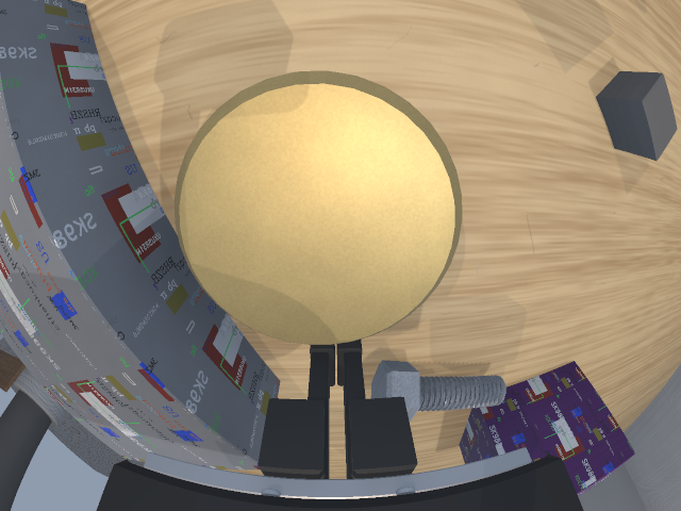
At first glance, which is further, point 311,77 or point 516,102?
point 516,102

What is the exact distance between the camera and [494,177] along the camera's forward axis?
0.333ft

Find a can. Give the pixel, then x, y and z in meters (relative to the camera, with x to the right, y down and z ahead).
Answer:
[318, 208], at (-0.005, -0.012, 0.070)

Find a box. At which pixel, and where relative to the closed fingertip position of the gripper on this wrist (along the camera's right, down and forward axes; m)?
(108, 264), offset (-0.070, -0.035, -0.049)

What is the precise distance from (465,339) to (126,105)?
0.20m

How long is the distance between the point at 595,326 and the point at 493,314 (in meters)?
0.11

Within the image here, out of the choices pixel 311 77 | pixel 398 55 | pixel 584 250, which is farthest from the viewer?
pixel 584 250

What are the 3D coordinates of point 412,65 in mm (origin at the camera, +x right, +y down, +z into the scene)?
(25, -67, 83)

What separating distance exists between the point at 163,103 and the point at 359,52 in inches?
3.00

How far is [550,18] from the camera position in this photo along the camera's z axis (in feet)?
0.22

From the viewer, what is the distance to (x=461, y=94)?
0.286 ft

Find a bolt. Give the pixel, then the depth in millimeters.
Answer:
[435,389], 131 millimeters

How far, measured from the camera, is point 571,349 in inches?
6.11

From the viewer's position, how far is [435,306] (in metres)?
0.13

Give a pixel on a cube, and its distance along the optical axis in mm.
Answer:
[624, 120], 72 mm

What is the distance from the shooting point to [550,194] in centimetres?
10.4

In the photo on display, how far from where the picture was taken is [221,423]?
0.09 metres

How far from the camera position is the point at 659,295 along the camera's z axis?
5.60 inches

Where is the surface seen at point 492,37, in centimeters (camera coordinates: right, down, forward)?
(5.8, -8.4, 7.6)

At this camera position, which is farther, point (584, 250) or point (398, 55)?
point (584, 250)
